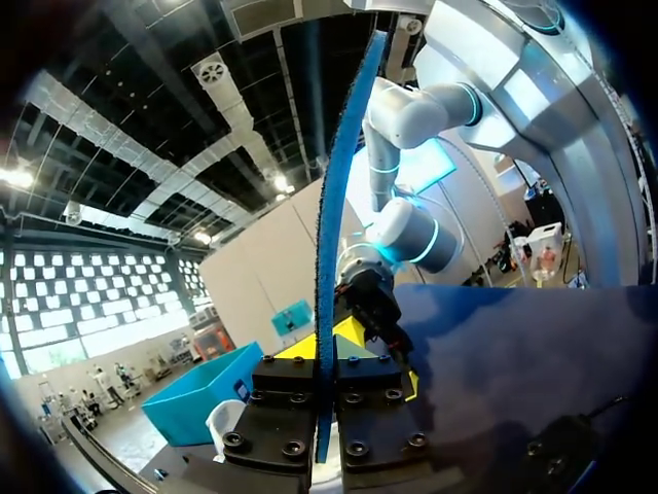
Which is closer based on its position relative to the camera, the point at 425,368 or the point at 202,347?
the point at 425,368

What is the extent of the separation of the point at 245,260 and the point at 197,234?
17.205 ft

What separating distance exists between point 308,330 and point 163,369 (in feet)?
21.418

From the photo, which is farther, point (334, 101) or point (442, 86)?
point (334, 101)

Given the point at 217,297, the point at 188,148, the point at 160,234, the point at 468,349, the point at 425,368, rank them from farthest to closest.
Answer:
the point at 160,234 > the point at 188,148 > the point at 217,297 > the point at 425,368 > the point at 468,349

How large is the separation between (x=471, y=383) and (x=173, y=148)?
219.30 inches

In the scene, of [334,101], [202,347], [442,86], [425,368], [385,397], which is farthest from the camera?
[334,101]

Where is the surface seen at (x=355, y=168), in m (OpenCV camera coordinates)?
(0.266, -0.792, 1.934)

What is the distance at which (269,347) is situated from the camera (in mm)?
2353

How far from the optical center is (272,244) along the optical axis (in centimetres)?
234.0

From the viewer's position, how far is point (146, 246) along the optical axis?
572.0cm

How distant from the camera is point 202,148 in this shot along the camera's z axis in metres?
3.893

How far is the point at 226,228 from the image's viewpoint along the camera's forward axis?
6.930 m

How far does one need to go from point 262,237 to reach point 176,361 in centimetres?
618.5

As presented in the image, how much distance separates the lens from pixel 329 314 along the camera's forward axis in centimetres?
7.8

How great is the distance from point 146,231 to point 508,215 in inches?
323.87

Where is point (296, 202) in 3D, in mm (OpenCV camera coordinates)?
(-327, -539, 2287)

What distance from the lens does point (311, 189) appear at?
7.398ft

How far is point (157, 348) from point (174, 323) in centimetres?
111.2

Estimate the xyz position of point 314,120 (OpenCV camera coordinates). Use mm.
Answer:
(-331, -3362, 4844)

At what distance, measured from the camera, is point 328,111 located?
453.7cm

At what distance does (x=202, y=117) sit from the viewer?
10.970 feet

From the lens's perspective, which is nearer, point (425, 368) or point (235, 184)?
point (425, 368)
